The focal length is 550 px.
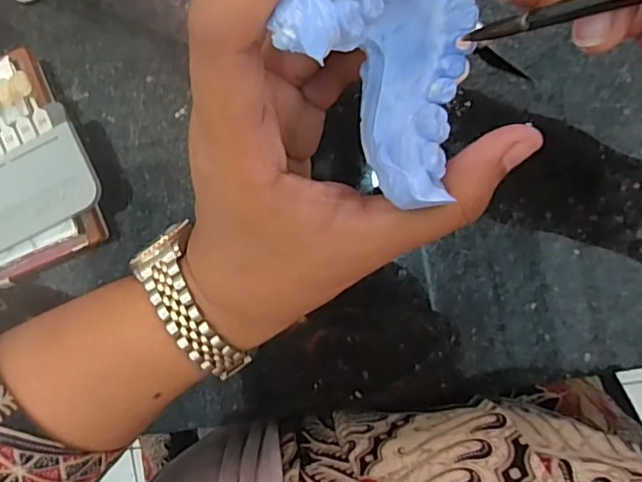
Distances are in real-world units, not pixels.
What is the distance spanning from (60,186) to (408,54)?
0.513ft

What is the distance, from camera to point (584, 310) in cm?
26.3

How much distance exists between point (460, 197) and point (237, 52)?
74 millimetres

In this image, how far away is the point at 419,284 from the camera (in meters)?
0.259

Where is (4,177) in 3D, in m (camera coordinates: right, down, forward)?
(-0.140, -0.028, 0.225)

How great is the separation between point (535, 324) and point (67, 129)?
8.77 inches

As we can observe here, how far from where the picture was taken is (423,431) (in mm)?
237

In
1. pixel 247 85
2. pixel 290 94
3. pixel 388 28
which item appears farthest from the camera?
pixel 290 94

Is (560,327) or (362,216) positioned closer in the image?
(362,216)

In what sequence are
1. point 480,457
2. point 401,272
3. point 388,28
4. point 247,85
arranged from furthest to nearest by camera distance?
1. point 401,272
2. point 480,457
3. point 388,28
4. point 247,85

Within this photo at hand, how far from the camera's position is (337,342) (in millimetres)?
261

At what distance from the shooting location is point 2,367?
19.5cm

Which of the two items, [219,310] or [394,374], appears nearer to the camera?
[219,310]

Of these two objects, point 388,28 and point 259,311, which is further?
point 259,311

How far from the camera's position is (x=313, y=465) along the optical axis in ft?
0.810

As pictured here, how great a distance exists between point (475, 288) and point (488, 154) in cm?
11.5

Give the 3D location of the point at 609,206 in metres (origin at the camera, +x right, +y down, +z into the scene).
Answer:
(0.123, -0.016, 0.261)

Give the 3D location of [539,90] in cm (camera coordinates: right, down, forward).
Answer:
(9.5, -6.7, 25.9)

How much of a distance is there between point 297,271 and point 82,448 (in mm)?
110

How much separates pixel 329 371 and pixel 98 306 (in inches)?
4.39

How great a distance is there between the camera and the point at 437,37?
15.7 centimetres

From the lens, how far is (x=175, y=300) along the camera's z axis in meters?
0.192

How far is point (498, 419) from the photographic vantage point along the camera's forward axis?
0.229m
